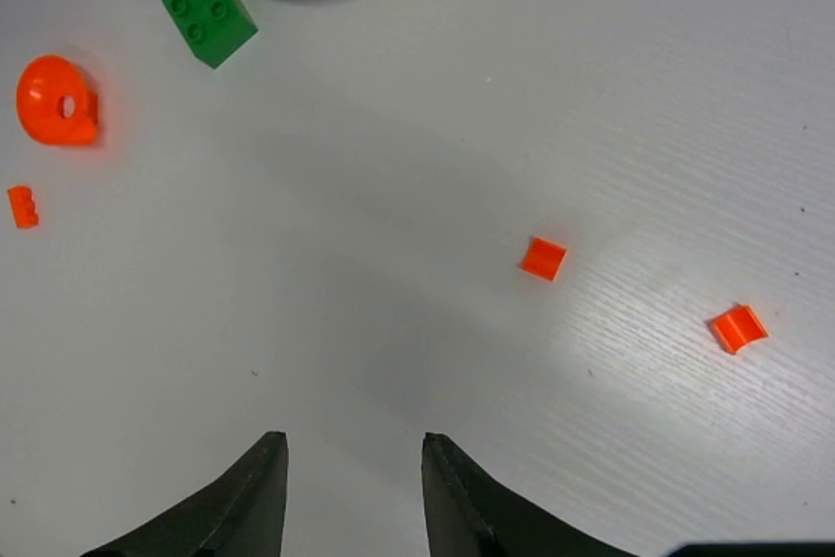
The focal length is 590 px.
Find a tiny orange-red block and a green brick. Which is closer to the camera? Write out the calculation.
Tiny orange-red block: at (739, 325), depth: about 25.5 cm
Green brick: at (214, 24), depth: about 29.0 cm
Depths: 25.5 < 29.0
Closer to the camera: tiny orange-red block
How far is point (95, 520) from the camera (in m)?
0.374
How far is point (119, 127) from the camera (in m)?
0.333
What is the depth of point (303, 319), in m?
0.315
